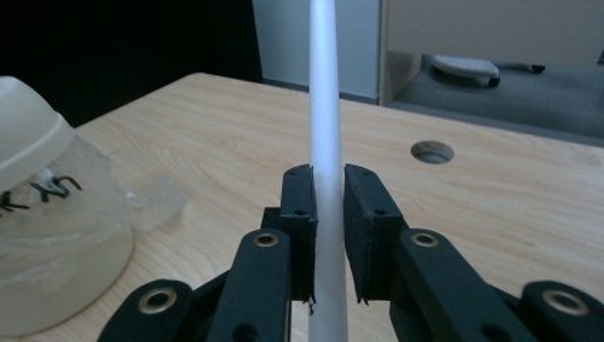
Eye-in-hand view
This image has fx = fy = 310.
> If I'm looking through this camera, how far away is pixel (143, 177)?
It's roughly 39.6 centimeters from the lens.
> Say whether pixel (389, 183) is located less than 70 centimeters from the camera that shot this. (yes/no)
Yes.
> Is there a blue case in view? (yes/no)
No.
> Find the cup. Give the pixel, then the depth in cm.
(49, 214), 20.9 centimeters
> whats closer to the camera pixel (405, 178) or the straw
The straw is closest.
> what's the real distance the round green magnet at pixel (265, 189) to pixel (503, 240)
There isn't a round green magnet in this view.
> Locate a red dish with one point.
There isn't a red dish in this view.
